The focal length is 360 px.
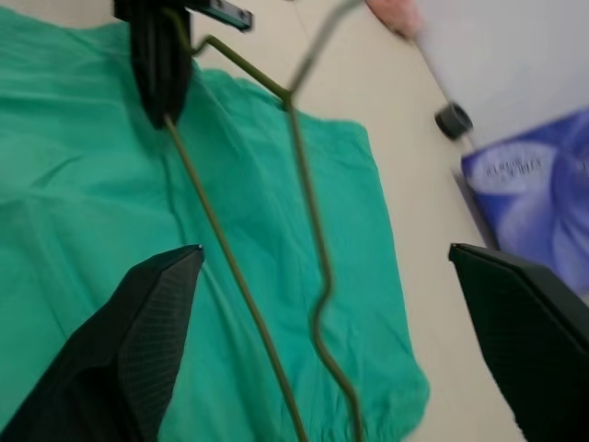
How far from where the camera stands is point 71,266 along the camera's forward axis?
17.4 centimetres

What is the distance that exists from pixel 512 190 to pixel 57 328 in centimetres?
53.7

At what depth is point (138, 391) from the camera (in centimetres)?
6.4

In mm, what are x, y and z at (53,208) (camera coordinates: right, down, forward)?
(-119, -6, 182)

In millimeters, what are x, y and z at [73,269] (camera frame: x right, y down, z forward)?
(-105, 24, 174)

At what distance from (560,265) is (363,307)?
12.38 inches

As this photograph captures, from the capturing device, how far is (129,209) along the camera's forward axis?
0.694 feet

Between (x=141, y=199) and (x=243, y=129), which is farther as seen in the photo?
(x=243, y=129)

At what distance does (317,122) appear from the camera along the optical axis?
1.289 feet

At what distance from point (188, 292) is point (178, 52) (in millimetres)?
186

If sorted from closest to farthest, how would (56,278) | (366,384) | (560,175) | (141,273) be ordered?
(141,273), (56,278), (366,384), (560,175)

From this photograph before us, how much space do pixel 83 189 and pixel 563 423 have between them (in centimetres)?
21.7

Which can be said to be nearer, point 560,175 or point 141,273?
point 141,273

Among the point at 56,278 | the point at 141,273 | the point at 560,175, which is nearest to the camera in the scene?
the point at 141,273

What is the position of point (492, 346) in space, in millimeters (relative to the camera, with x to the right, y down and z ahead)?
(46, 29, 82)

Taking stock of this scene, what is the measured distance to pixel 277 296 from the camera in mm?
250

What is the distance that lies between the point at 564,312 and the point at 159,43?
0.237 meters

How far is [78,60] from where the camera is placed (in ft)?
0.775

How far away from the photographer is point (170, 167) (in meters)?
0.241

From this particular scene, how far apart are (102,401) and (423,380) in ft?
1.001

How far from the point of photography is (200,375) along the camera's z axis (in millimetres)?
194

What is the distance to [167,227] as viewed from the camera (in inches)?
8.80

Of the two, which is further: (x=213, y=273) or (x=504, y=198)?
(x=504, y=198)
